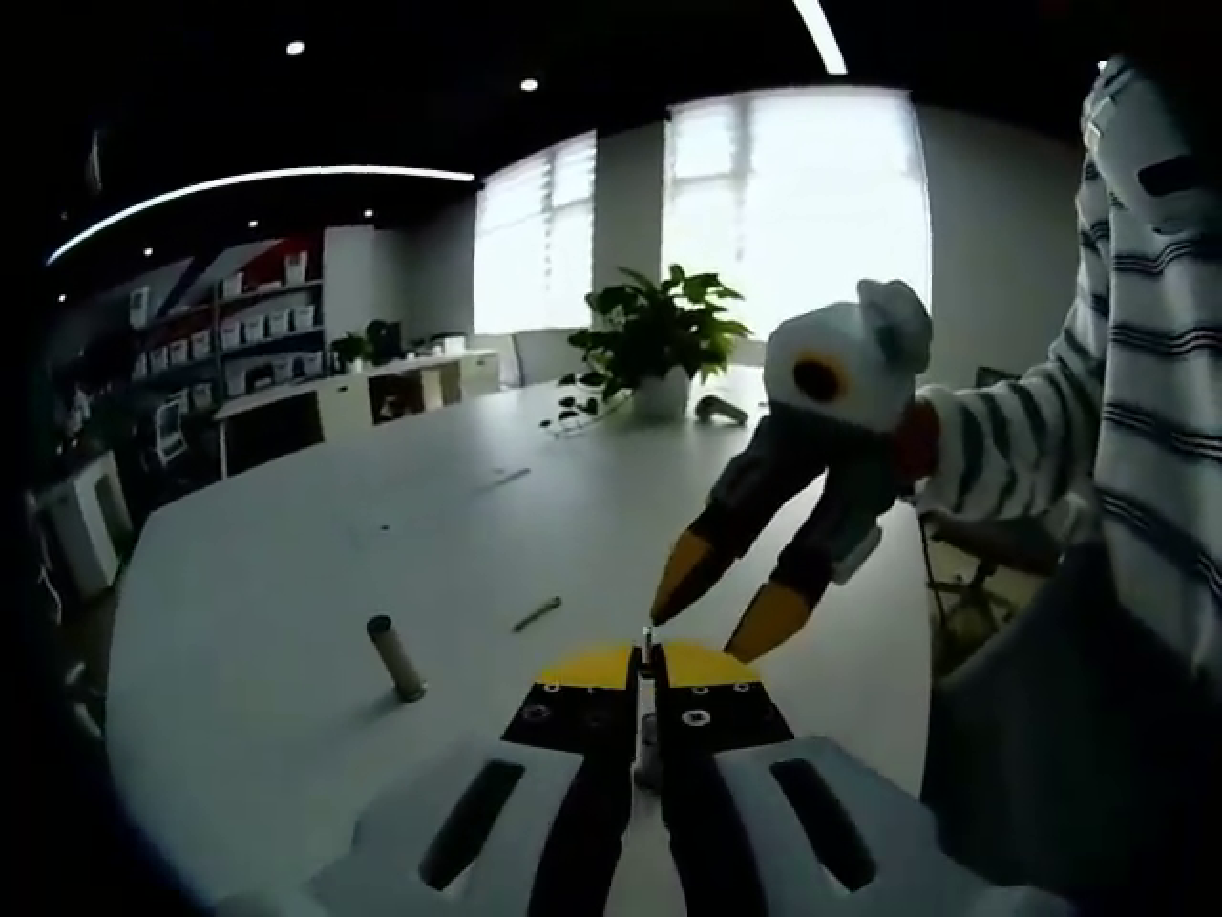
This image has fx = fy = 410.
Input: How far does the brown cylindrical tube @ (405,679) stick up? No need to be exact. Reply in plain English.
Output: The brown cylindrical tube @ (405,679) stands 6 cm high.
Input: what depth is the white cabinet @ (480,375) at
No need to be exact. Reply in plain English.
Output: From the viewpoint of this photo, the white cabinet @ (480,375) is 305 cm away.
